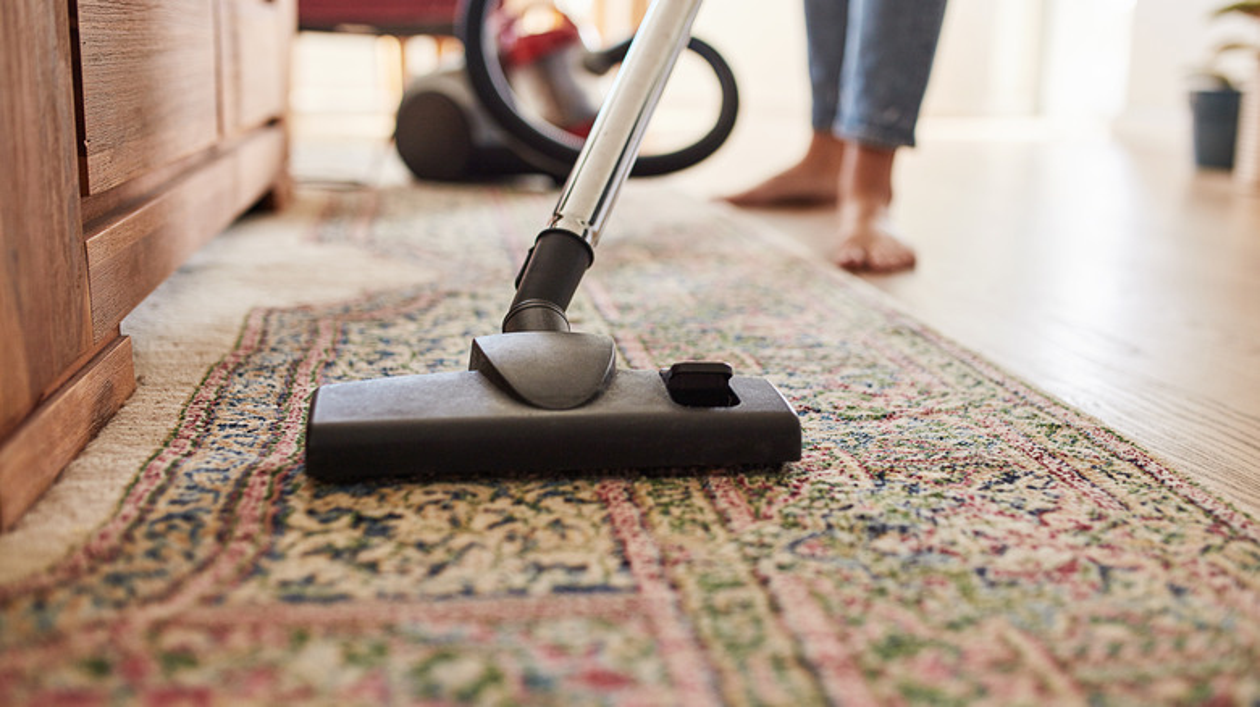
### Figure out whether the spot at (774, 436) or the vacuum cleaner wheel at (435, 136) is nearer the camera.
The spot at (774, 436)

### What is the distance between the camera and the spot at (331, 581)? (Unit: meters)
1.048 meters

### Checking: how far is the spot at (419, 428) from my camera right now? (Unit: meters)
1.116 meters

### Distance from camera to the spot at (520, 428): does it exceed 0.6 meters? Reply YES or NO.
YES

### What's the 3D distance the vacuum cleaner wheel at (435, 136) to the spot at (419, 428)? (Unit: meters)
1.185 meters

